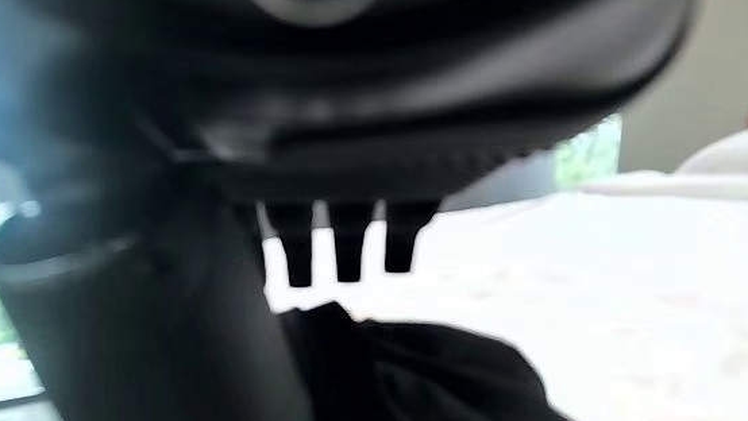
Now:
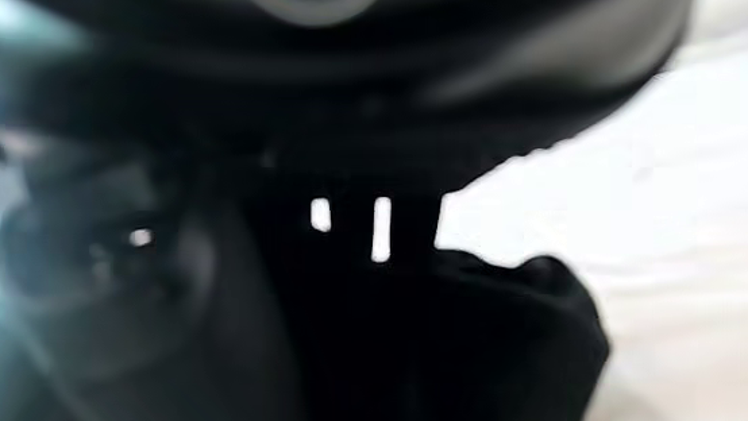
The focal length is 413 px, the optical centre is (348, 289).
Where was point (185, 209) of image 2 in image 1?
moved
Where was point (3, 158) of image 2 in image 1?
on the gripper
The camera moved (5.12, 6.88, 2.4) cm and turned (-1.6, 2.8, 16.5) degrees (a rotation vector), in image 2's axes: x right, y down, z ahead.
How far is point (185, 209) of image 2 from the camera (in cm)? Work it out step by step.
Match in image 1: it moved, so can't triangulate
Depth ≈ 7.3 cm
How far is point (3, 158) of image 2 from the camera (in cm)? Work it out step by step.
Match in image 1: it moves with the camera, so can't triangulate
Depth ≈ 7.5 cm
